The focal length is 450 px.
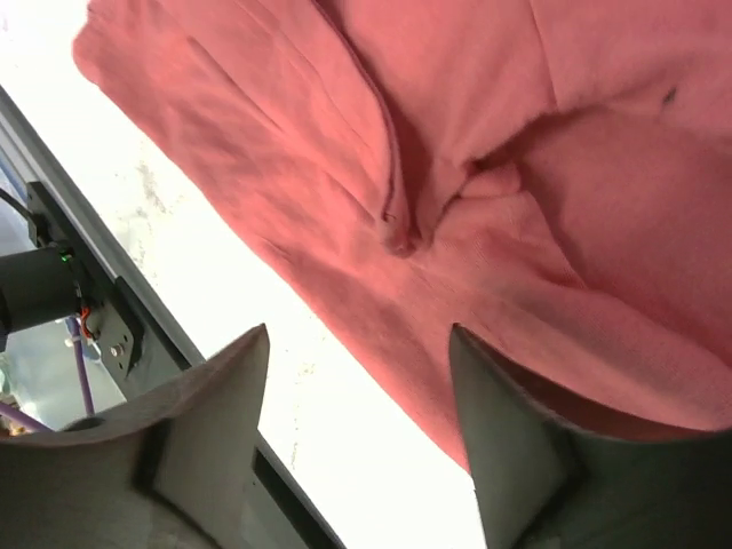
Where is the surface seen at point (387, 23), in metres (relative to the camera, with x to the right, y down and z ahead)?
(0.008, -0.087, 0.154)

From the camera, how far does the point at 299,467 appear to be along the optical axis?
0.879 feet

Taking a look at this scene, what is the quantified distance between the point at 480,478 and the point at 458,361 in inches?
1.43

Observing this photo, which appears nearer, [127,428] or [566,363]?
[127,428]

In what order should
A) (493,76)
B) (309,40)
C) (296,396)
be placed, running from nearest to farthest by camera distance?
1. (493,76)
2. (309,40)
3. (296,396)

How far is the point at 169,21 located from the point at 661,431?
0.25 meters

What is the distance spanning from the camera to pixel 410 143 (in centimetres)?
15.9

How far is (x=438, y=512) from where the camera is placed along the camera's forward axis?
204 mm

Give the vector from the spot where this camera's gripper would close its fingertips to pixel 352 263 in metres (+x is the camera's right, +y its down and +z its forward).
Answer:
(-0.003, -0.026, 0.045)

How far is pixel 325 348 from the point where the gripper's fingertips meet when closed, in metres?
0.08

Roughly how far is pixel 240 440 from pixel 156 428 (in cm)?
4.6

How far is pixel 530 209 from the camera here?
0.14 meters

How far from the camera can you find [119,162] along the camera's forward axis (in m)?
0.31

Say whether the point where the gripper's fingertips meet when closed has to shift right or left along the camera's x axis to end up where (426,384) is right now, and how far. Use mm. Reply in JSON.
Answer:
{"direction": "right", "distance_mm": 27}

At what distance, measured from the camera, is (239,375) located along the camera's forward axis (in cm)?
11.3

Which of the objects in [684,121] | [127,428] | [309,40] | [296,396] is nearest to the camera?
[127,428]

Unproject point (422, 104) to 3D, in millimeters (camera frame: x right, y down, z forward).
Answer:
(20, -59, 153)

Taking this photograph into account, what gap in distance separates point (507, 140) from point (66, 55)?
1.085 feet

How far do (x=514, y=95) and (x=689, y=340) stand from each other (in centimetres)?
8.5

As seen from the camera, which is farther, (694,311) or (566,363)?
(566,363)

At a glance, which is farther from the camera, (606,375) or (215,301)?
(215,301)

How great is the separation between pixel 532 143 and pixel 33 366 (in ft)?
2.46

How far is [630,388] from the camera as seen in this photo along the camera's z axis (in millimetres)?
136

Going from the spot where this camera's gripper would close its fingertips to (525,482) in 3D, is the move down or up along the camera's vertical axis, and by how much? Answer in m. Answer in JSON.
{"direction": "down", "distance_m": 0.017}

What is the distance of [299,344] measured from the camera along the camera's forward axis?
23.5cm

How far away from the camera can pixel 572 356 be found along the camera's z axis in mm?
145

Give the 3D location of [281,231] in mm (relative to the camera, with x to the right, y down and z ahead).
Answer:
(-40, -21, 217)
